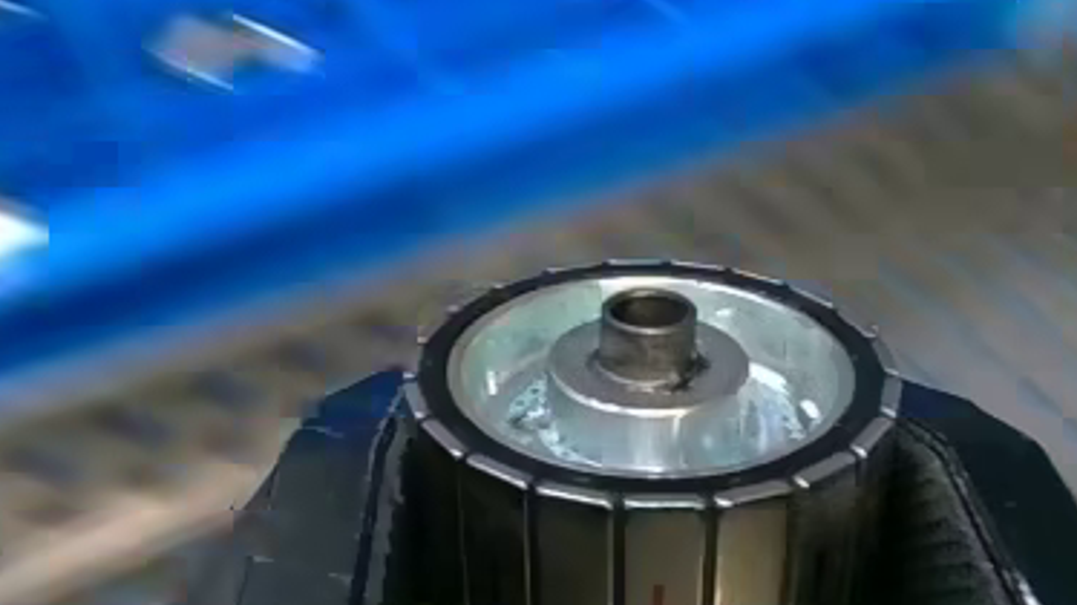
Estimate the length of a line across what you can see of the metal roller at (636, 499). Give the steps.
True span ~ 3.2 cm
Edges: (413, 470), (870, 531)
Apparent span = sqrt((870 - 413)**2 + (531 - 470)**2) = 461 px
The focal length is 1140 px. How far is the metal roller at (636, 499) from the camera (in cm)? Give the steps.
Depth = focal length * true span / apparent span = 1140 * 3.2 / 461 = 7.9 cm
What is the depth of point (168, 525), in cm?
19.0
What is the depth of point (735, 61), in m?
0.202
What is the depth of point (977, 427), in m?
0.079
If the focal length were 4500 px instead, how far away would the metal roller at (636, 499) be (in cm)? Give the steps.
Depth = focal length * true span / apparent span = 4500 * 3.2 / 461 = 31.2 cm
